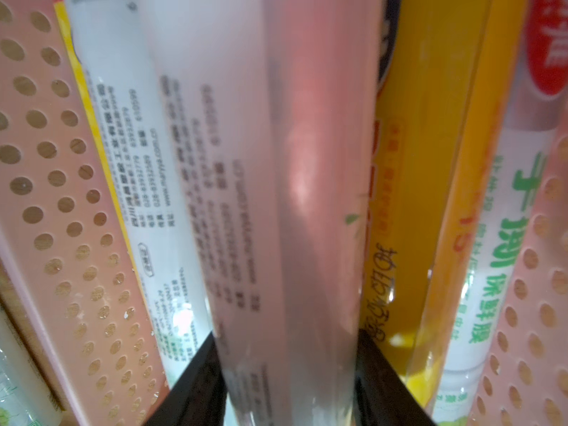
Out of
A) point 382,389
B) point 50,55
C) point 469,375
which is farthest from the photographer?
point 50,55

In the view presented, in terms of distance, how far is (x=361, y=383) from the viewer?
0.076 m

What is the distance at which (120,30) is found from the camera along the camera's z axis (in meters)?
0.073

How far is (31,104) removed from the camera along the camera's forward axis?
0.430 feet

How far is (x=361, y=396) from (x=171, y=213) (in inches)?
3.42

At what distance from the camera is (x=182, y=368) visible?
4.36 inches

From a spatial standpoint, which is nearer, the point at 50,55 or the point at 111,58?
the point at 111,58

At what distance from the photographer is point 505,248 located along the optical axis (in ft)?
0.285

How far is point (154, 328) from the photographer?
110mm

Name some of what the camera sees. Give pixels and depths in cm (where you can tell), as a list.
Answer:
- white plastic wrap roll (293,184)
- pink basket (53,184): 14.4 cm

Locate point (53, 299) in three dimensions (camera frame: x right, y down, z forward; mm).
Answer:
(-135, 48, 148)

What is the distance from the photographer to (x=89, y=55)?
7.8 centimetres

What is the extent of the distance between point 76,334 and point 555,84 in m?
0.260

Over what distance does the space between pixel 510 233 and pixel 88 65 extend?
157 millimetres

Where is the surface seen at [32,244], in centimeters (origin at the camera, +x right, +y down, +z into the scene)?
(-13.6, 1.6, 13.8)

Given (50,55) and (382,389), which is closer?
(382,389)

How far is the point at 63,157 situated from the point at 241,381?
16.0 centimetres

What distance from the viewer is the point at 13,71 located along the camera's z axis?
0.124m
